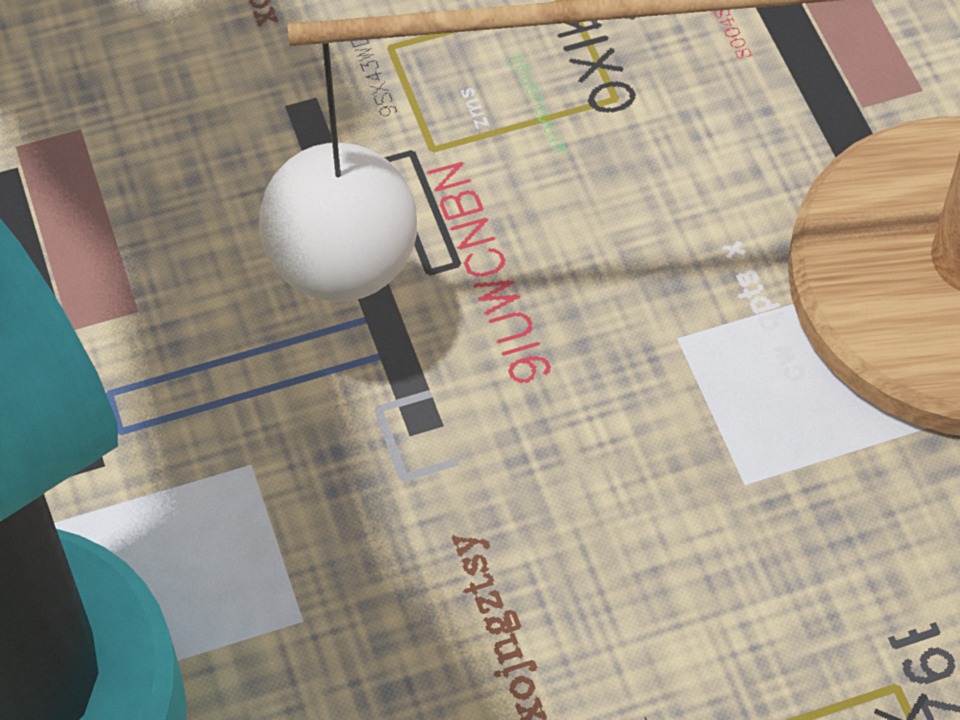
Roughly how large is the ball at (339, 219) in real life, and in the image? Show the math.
Physical span: about 3.9 cm
Edge pixels: (282, 277), (393, 166)
Span in the image = sqrt((393 - 282)^2 + (277 - 166)^2) = 157 px
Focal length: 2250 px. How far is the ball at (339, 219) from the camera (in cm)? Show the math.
Depth = focal length * physical span / span in the image = 2250 * 3.9 / 157 = 55.9 cm
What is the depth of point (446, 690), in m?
0.559
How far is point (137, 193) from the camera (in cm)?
64.0
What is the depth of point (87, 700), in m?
0.519
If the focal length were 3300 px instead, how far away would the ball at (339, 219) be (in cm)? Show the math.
Depth = focal length * physical span / span in the image = 3300 * 3.9 / 157 = 82.0 cm
